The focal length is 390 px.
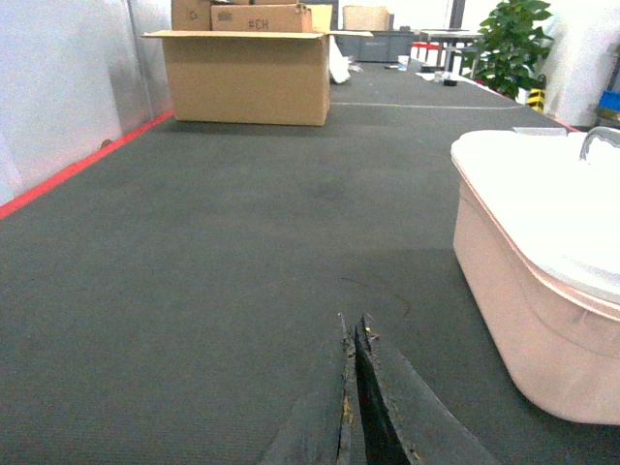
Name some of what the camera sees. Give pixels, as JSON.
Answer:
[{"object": "brown cardboard carton", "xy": [247, 73]}]

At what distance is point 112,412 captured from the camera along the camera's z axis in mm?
329

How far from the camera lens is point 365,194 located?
0.735m

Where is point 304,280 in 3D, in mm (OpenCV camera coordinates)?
(-17, 49, 493)

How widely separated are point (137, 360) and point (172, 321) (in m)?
0.059

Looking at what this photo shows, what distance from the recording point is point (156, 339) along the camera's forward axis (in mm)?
400

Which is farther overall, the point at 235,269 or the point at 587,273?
the point at 235,269

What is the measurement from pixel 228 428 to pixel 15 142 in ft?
2.328

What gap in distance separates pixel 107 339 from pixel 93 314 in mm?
50

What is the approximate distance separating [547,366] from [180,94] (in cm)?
117.7

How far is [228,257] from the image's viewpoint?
0.538 metres

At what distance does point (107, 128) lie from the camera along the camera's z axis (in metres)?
1.011

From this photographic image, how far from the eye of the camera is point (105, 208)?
2.195 ft

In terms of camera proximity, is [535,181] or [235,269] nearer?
[535,181]

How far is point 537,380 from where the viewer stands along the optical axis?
1.004ft

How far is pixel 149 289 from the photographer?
1.552 ft

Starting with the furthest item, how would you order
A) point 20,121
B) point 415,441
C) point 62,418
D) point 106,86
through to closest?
point 106,86 > point 20,121 > point 62,418 > point 415,441

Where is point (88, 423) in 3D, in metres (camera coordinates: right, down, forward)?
(-0.189, 0.150, 0.320)
